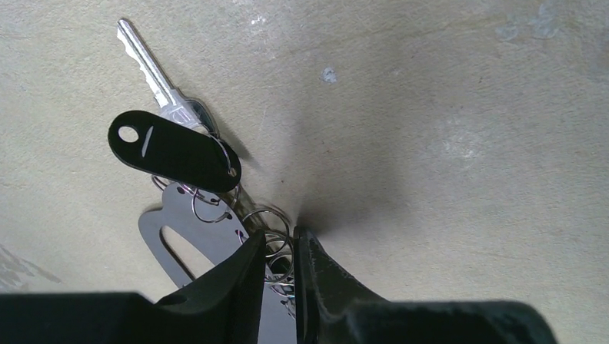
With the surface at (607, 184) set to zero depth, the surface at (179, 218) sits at 6.0cm.
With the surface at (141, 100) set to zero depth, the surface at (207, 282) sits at -4.9cm.
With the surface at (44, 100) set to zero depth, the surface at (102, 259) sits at 6.7cm.
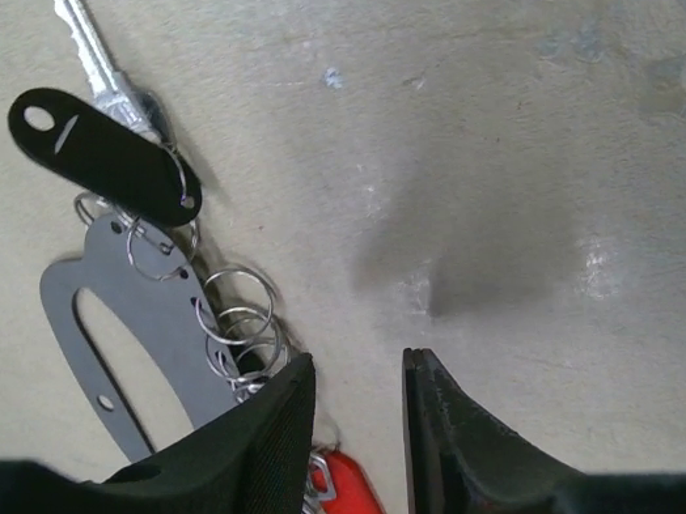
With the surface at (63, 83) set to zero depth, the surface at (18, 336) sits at 6.2cm.
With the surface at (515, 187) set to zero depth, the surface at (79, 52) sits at 2.3cm.
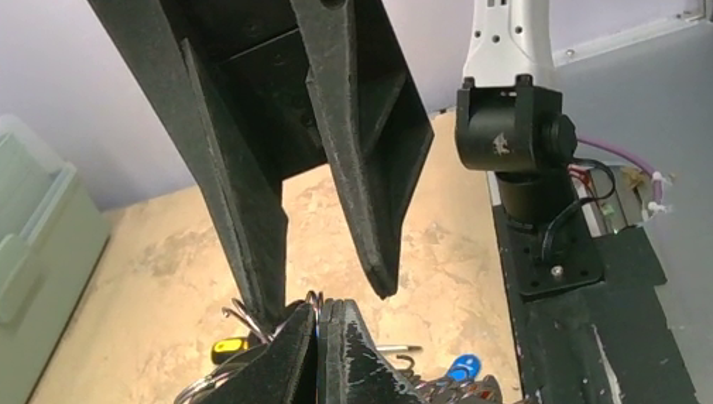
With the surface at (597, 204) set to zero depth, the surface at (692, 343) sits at -12.1cm.
